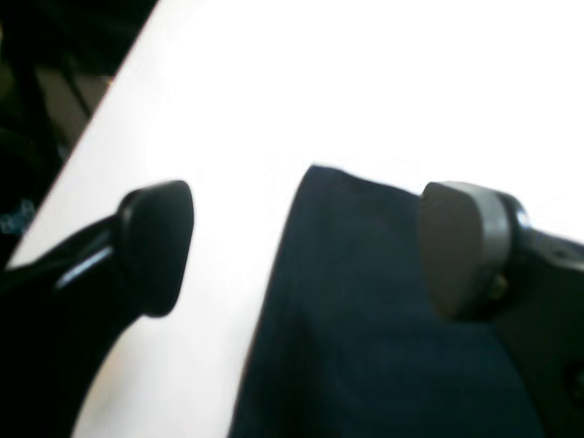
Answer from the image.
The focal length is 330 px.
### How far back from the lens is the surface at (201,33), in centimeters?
27.8 cm

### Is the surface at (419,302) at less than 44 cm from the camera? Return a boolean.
true

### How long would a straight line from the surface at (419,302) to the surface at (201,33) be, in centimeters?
26.8 cm

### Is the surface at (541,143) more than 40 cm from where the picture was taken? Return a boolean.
false

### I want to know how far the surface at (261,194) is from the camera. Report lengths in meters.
0.231 m

